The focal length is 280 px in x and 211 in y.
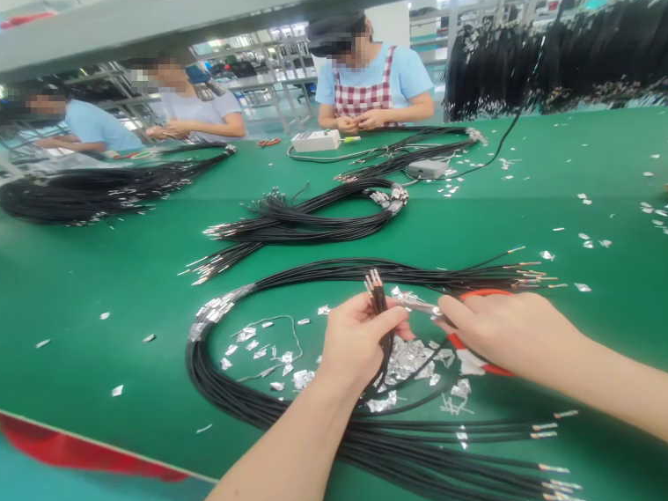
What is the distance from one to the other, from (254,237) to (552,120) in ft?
3.253

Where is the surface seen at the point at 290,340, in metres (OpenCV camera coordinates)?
(-0.056, 0.158, 0.391)

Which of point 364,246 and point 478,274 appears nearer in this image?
point 478,274

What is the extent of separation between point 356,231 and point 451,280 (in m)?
0.212

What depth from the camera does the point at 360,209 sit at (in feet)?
1.895

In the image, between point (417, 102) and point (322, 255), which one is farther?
point (417, 102)

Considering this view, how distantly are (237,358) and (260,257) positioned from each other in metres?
0.218

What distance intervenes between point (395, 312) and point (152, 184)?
3.050ft

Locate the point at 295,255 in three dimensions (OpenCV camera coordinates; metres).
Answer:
(-0.069, 0.011, 0.516)

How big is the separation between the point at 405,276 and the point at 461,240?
144mm

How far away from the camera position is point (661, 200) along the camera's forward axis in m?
0.433

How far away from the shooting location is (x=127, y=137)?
1747mm

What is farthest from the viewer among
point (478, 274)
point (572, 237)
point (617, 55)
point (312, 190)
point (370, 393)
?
point (617, 55)

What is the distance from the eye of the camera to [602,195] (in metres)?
0.476

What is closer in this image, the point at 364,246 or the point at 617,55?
the point at 364,246

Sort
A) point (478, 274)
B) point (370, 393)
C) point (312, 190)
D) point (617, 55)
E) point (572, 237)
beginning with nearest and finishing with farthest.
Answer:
point (370, 393), point (478, 274), point (572, 237), point (312, 190), point (617, 55)

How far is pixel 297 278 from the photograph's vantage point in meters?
0.453

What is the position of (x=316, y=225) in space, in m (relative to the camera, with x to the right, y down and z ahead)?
(-0.034, -0.069, 0.557)

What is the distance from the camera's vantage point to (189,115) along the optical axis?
51.15 inches

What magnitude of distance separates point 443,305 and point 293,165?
0.796 metres

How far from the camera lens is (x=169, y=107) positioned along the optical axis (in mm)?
1305

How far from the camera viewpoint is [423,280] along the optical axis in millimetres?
404

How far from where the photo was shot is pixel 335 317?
27.1 cm
